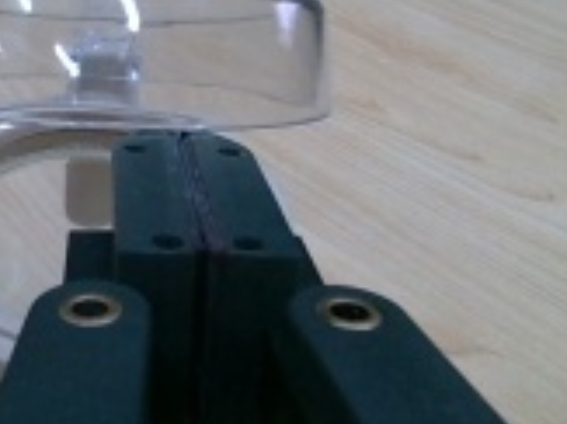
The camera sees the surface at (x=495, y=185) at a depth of 33.5 cm.
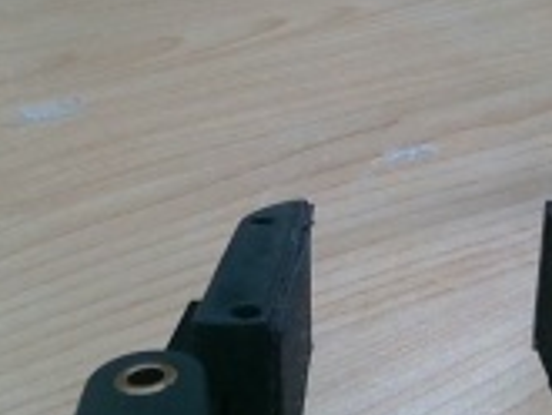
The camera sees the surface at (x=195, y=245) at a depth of 20.8 cm.
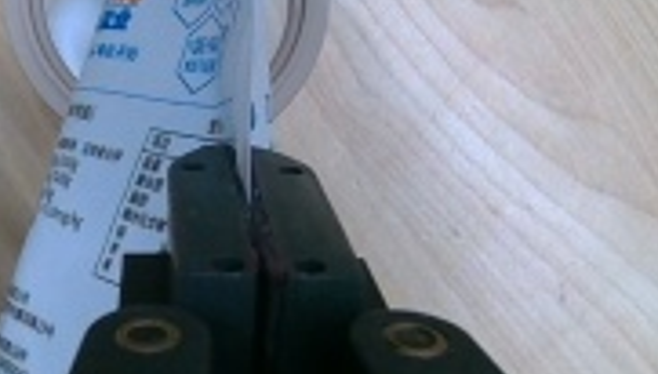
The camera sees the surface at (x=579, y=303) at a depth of 31.6 cm.
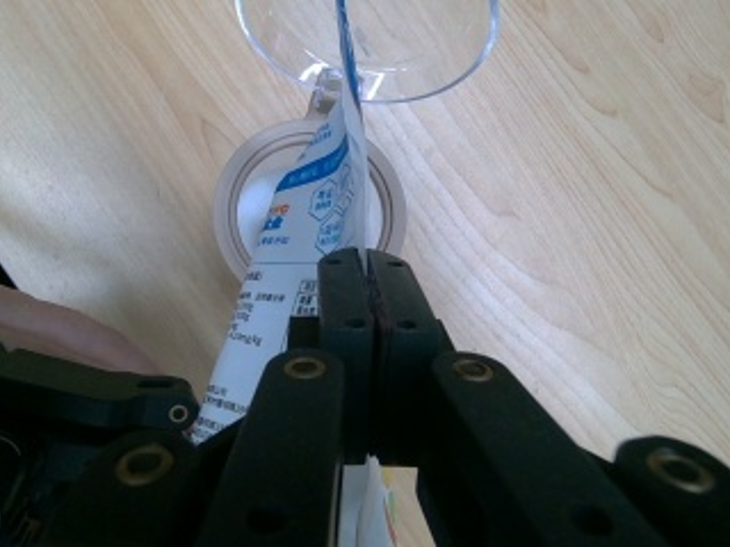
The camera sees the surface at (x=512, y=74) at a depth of 32.1 cm.
